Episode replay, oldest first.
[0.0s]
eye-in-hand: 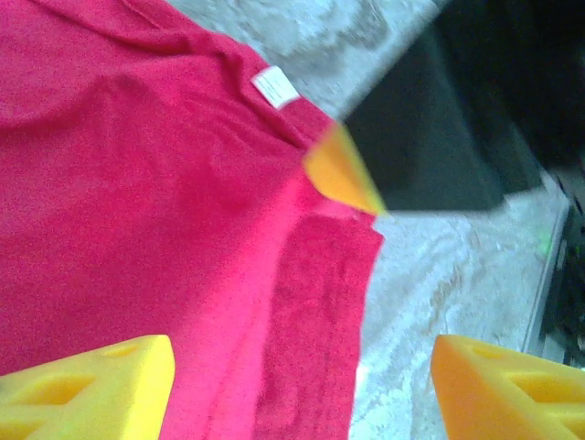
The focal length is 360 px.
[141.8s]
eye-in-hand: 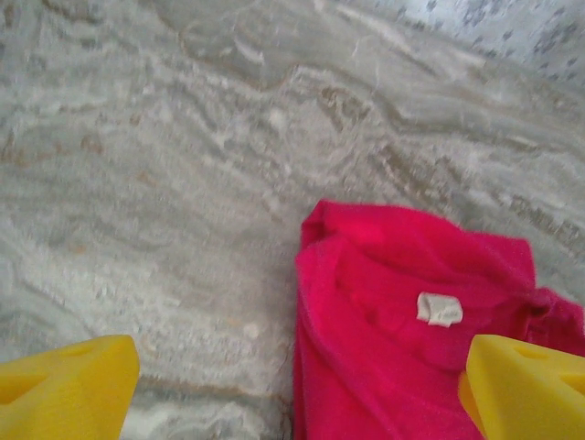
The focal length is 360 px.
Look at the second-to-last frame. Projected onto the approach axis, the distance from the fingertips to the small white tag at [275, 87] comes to 23.3 centimetres.
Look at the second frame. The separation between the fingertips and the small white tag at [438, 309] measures 16.8 centimetres.
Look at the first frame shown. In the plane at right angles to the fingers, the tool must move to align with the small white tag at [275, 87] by 2.2 centimetres left and 4.4 centimetres up.
